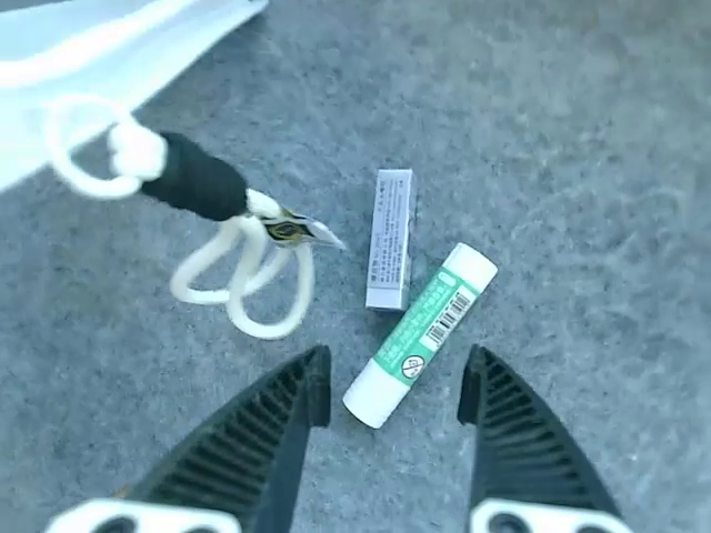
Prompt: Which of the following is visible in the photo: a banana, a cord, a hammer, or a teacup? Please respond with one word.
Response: Cord

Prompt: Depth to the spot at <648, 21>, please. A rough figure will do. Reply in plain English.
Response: 22cm, roughly.

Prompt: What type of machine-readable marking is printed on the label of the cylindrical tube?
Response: A barcode

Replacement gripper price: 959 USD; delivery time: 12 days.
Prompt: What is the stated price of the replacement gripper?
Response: 959 USD

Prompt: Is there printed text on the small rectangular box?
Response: Yes, there is.

